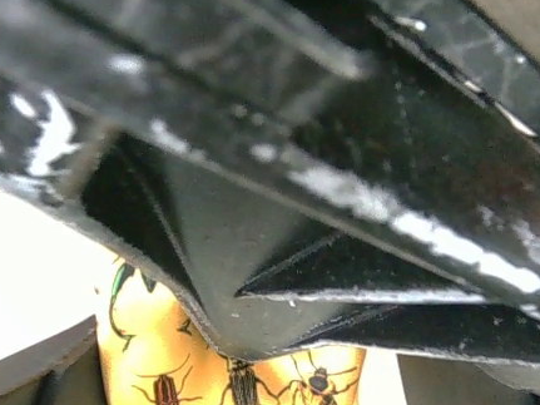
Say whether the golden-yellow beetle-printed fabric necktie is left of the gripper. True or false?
True
